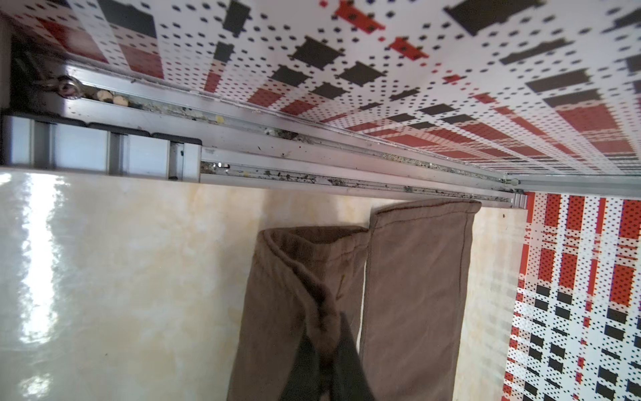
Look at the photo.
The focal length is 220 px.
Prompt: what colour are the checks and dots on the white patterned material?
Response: They're red and black.

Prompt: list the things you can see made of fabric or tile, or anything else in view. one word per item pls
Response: cloth, gripper, tabletop, curtain, rail

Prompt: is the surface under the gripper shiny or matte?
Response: shiny, with glare on the left

Prompt: What depth would a depth sensor at the camera report for the point at column 413, row 284? (Unit: centimetres)
Response: About 28.2 centimeters

